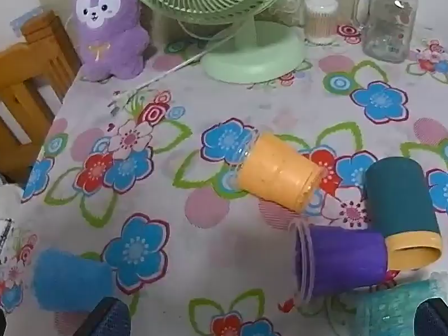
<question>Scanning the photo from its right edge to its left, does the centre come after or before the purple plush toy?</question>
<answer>before</answer>
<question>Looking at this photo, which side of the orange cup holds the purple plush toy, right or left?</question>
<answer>left</answer>
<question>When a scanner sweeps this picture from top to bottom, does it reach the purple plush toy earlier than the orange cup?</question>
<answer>yes</answer>
